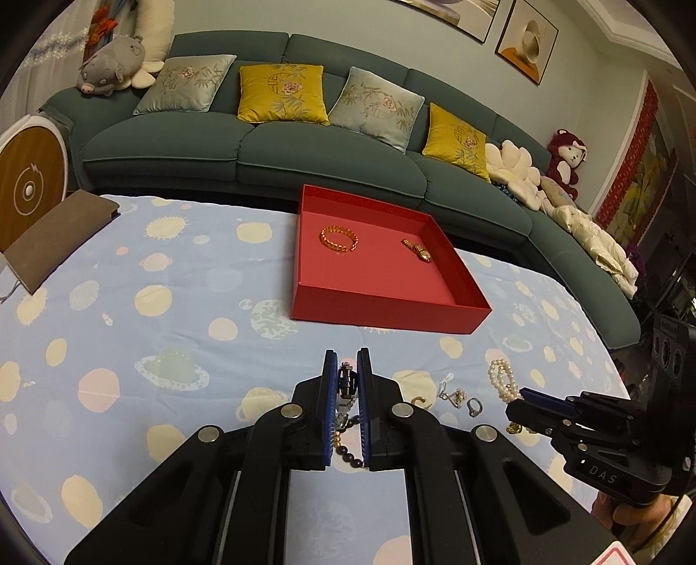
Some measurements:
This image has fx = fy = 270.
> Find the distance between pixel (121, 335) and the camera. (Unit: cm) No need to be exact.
19 cm
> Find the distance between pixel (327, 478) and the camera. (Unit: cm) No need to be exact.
17 cm
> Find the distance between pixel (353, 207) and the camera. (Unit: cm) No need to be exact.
44 cm
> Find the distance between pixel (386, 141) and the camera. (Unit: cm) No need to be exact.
113 cm
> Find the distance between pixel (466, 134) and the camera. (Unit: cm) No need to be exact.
120 cm
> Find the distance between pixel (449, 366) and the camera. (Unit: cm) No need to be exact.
29 cm
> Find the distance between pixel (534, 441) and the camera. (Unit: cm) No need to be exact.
23 cm
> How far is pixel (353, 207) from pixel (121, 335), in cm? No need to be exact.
38 cm
